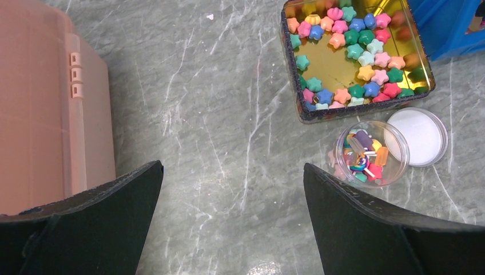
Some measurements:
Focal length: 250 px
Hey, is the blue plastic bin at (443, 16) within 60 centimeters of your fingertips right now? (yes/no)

yes

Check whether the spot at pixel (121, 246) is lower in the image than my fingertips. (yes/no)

yes

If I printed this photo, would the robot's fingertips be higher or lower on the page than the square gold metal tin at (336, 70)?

lower

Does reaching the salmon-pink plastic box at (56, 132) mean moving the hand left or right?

left

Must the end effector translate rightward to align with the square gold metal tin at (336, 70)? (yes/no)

yes

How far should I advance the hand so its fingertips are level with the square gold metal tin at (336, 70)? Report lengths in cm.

23.9 centimeters

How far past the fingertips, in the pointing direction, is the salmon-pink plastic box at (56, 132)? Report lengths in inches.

3.3 inches

